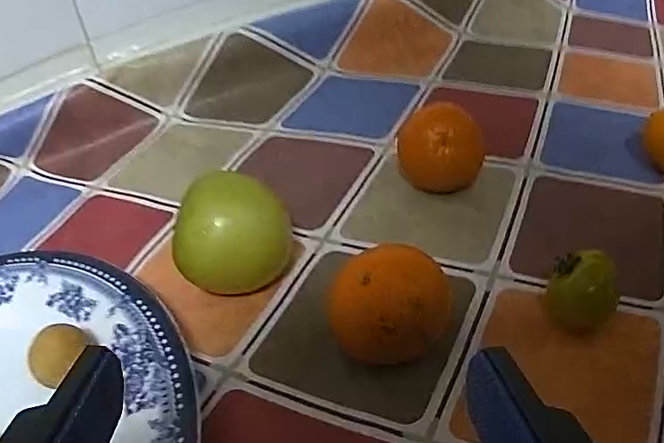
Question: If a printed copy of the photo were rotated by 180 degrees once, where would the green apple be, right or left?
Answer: right

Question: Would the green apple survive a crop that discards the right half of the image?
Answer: yes

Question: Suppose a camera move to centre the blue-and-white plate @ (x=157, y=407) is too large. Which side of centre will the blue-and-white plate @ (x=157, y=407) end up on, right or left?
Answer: right

